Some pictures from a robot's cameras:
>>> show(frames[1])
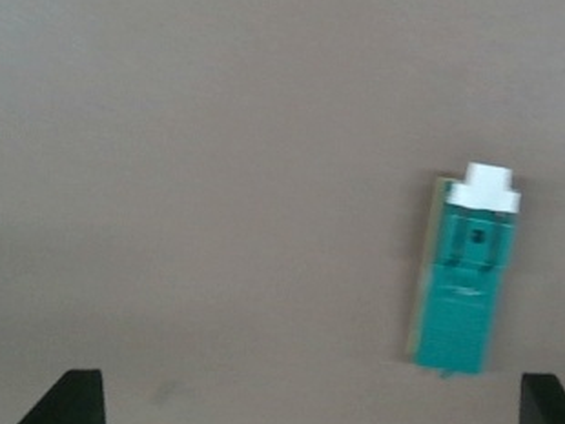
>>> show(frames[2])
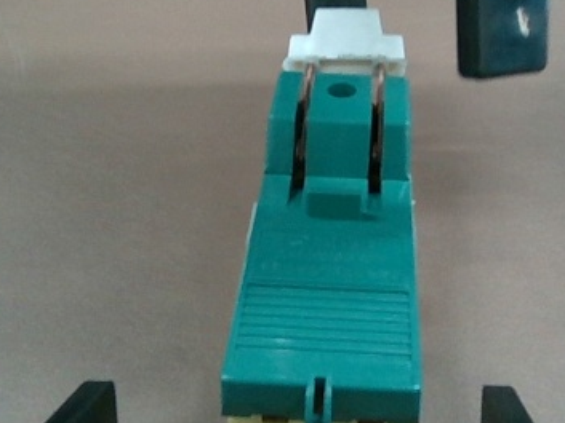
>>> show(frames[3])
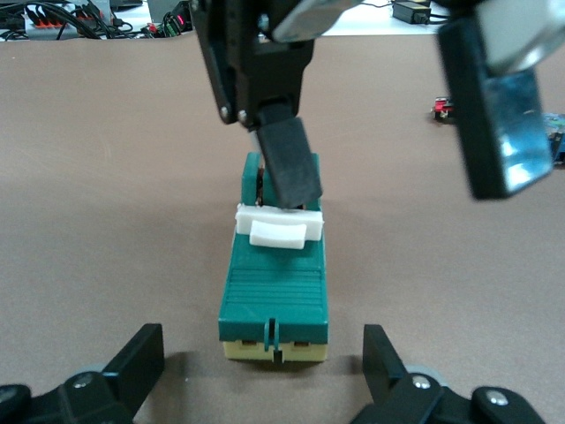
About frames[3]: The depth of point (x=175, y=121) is 346 mm.
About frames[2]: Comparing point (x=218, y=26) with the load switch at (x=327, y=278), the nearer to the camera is the load switch at (x=327, y=278).
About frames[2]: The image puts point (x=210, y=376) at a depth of 170 mm.
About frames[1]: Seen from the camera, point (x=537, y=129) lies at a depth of 456 mm.
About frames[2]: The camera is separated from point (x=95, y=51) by 314 mm.
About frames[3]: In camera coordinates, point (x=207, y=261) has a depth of 197 mm.
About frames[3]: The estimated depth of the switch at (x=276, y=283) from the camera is 146 mm.
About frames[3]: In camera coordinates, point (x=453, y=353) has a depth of 152 mm.
